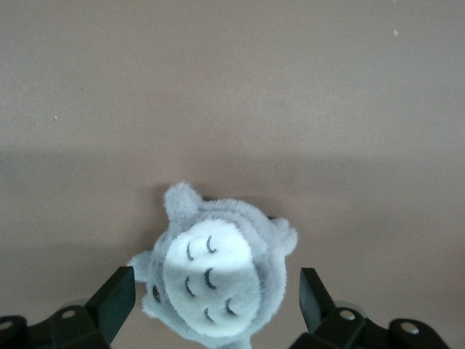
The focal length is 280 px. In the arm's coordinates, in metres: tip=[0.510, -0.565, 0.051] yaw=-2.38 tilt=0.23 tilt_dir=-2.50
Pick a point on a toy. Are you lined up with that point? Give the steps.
Toy: pixel (212, 280)
Spot straight below the gripper: (217, 284)
Error right in the image ≈ -0.004 m
Error up in the image ≈ 0.010 m
Image right, in the arm's axes = (cos(yaw), sin(yaw)) = (cos(-2.38), sin(-2.38)) = (-0.724, -0.690)
Image up, in the arm's axes = (-sin(yaw), cos(yaw)) = (0.690, -0.724)
Move = error right × image right + error up × image up = -0.004 × (-0.724, -0.690) + 0.010 × (0.690, -0.724) = (0.010, -0.004) m
Goal = tip + move = (0.510, -0.565) + (0.010, -0.004) = (0.520, -0.569) m
Length of the move = √(0.010² + (-0.004)²) = 0.011 m
Lined up (within 0.02 m)? 0.011 < 0.02, so yes
